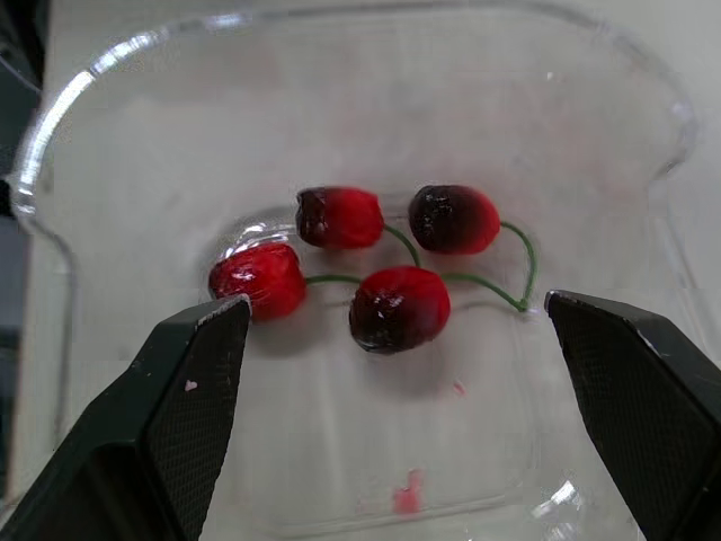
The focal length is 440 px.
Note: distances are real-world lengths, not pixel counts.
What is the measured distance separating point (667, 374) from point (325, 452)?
0.379 ft

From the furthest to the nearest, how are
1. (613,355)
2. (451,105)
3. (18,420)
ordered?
1. (451,105)
2. (18,420)
3. (613,355)

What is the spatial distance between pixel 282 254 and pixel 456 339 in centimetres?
7.1

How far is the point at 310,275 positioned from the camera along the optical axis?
17.2 centimetres

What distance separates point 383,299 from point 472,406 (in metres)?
0.052

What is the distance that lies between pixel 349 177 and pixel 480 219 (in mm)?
56

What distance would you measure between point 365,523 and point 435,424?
0.040 meters

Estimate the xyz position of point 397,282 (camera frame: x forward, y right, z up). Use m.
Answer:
(0.144, 0.012, -0.004)

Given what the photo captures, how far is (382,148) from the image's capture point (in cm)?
19.0

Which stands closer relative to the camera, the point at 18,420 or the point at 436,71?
the point at 18,420

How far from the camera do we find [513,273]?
0.169 metres

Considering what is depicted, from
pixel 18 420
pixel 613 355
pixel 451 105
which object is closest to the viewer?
pixel 613 355

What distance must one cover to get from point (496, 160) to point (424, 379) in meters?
0.096

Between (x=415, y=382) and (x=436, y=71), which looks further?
(x=436, y=71)

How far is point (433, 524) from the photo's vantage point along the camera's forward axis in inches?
5.64

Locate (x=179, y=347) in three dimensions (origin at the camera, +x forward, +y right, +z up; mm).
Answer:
(68, -28, -12)

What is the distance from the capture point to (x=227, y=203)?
183mm

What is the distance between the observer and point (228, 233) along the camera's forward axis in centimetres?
17.8

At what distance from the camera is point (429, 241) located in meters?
0.166

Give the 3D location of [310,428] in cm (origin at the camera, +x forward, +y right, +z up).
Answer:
(15.5, -1.7, -5.5)

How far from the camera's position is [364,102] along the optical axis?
0.200 m

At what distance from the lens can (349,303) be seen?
169 mm
